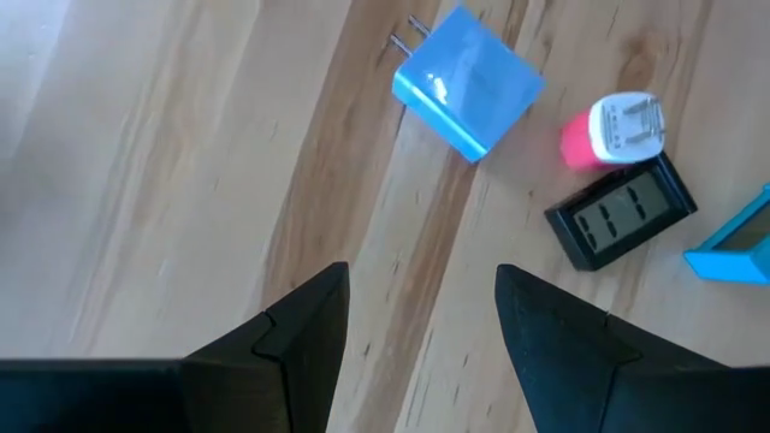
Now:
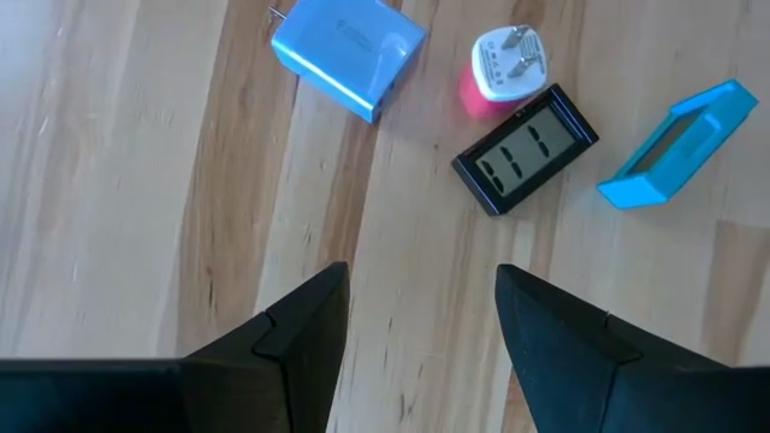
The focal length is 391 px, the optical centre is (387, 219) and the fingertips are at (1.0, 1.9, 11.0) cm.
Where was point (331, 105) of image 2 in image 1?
[434, 138]
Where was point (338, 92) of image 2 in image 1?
[448, 128]
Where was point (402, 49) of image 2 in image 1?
[524, 98]
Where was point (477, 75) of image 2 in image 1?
[593, 134]
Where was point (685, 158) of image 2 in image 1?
out of view
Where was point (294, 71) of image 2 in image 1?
[401, 100]
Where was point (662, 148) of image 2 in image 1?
[759, 227]
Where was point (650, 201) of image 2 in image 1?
[746, 279]
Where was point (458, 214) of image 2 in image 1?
[544, 263]
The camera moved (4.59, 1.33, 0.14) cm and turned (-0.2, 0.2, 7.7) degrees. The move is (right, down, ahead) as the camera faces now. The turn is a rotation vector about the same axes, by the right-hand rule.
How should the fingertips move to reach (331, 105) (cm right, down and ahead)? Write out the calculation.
Same point in image 1: (434, 138)
Lens distortion: small
Without the rotation = (434, 138) rotated by (0.2, -0.2, -7.7) degrees = (421, 131)
Parallax in x = 421 - 331 = 90 px
Pixels from centre = 421 - 387 = 34 px
Depth = (focal length * move right - pixels from centre * move ahead) / parallax = (391 * 4.59 - 34 * 0.14) / 90 = (1794.69 - 4.76) / 90 = 1789.93 / 90 = 19.9 cm
Right of the camera = (x - centre x) * depth / focal length = (331 - 387) * 19.9 / 391 = -2.9 cm
Down from the camera = (y - centre y) * depth / focal length = (105 - 219) * 19.9 / 391 = -5.8 cm
Offset = (right, down, depth) - fingertips = (-2.9, -5.8, 19.9) - (1.0, 1.9, 11.0) = (-3.9, -7.7, 8.9) cm
Between the fingers? no
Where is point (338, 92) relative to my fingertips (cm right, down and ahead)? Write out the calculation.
Same point in image 1: (448, 128)
Lens distortion: small
Without the rotation = (448, 128) rotated by (0.2, -0.2, -7.7) degrees = (434, 119)
Parallax in x = 434 - 338 = 96 px
Pixels from centre = 434 - 387 = 47 px
Depth = (focal length * move right - pixels from centre * move ahead) / parallax = (391 * 4.59 - 47 * 0.14) / 96 = (1794.69 - 6.58) / 96 = 1788.11 / 96 = 18.6 cm
Right of the camera = (x - centre x) * depth / focal length = (338 - 387) * 18.6 / 391 = -2.3 cm
Down from the camera = (y - centre y) * depth / focal length = (92 - 219) * 18.6 / 391 = -6.0 cm
Offset = (right, down, depth) - fingertips = (-2.3, -6.0, 18.6) - (1.0, 1.9, 11.0) = (-3.3, -7.9, 7.6) cm
Between the fingers? no
